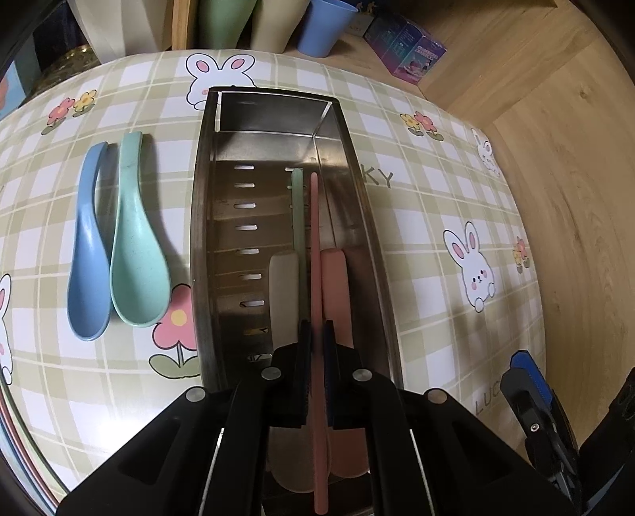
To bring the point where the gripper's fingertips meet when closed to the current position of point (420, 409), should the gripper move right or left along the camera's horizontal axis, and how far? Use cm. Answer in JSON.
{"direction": "right", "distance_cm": 3.5}

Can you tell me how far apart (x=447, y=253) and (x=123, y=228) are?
0.26 metres

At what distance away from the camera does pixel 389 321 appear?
0.12m

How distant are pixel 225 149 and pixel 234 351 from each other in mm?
141

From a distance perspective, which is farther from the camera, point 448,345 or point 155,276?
point 448,345

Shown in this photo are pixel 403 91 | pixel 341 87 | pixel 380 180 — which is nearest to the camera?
pixel 380 180

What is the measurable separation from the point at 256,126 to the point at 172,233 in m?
0.10

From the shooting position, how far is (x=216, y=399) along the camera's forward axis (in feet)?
0.23

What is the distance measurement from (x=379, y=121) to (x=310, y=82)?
88mm

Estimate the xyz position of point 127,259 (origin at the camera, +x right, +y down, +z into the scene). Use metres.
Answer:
(-0.107, -0.002, 0.108)

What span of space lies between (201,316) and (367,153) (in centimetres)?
19.4

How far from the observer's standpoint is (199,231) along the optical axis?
0.330 feet

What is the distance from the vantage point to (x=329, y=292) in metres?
0.14

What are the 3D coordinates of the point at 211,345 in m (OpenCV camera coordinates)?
(-0.043, 0.034, 0.091)

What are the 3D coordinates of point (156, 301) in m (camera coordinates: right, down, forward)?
(-0.082, 0.019, 0.106)

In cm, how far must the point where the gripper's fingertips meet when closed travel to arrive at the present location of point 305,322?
1.6

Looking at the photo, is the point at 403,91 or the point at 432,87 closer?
the point at 403,91

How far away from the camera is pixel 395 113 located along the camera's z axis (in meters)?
0.25

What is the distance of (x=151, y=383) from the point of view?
104 millimetres

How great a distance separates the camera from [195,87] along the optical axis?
0.538ft

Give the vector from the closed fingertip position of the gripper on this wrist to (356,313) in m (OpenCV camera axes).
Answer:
(0.024, -0.006, 0.009)

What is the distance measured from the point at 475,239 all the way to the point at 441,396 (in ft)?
0.77

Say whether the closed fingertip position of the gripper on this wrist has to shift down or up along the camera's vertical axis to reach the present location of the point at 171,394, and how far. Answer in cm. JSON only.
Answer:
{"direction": "down", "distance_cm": 4.0}

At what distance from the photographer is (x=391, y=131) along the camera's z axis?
0.766 ft

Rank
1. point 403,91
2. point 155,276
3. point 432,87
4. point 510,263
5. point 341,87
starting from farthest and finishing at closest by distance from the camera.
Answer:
point 432,87 > point 403,91 > point 510,263 > point 341,87 > point 155,276

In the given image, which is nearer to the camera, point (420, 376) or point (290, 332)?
point (290, 332)

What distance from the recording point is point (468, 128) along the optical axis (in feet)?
1.08
